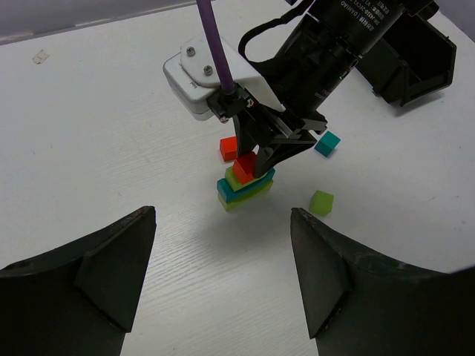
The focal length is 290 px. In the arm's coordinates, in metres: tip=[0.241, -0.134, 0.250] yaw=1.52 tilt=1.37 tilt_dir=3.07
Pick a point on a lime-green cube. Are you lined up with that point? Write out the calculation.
Lime-green cube: at (322, 200)
Where the gripper would land if lowered straight down: (206, 283)
Error right in the image ~ 0.154 m
Error up in the image ~ 0.108 m
Image right, in the arm's axes = (cos(yaw), sin(yaw)) = (cos(1.52), sin(1.52)) = (0.051, 0.999)
Image up, in the arm's axes = (-sin(yaw), cos(yaw)) = (-0.999, 0.051)
Move = error right * image right + error up * image up = 0.154 * (0.051, 0.999) + 0.108 * (-0.999, 0.051) = (-0.100, 0.159) m
New position = tip + move = (0.241, -0.134) + (-0.100, 0.159) = (0.141, 0.025) m
Distance to move = sqrt((-0.100)**2 + 0.159**2) = 0.188 m
Lined up (within 0.02 m)? 0.188 >= 0.02, so no
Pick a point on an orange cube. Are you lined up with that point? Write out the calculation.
Orange cube: at (228, 144)
Where the gripper would land if lowered straight down: (206, 283)
Error right in the image ~ 0.022 m
Error up in the image ~ 0.191 m
Image right, in the arm's axes = (cos(yaw), sin(yaw)) = (cos(1.52), sin(1.52)) = (0.051, 0.999)
Image up, in the arm's axes = (-sin(yaw), cos(yaw)) = (-0.999, 0.051)
Move = error right * image right + error up * image up = 0.022 * (0.051, 0.999) + 0.191 * (-0.999, 0.051) = (-0.190, 0.032) m
New position = tip + move = (0.241, -0.134) + (-0.190, 0.032) = (0.051, -0.102) m
Distance to move = sqrt((-0.190)**2 + 0.032**2) = 0.193 m
Lined up (within 0.02 m)? 0.193 >= 0.02, so no
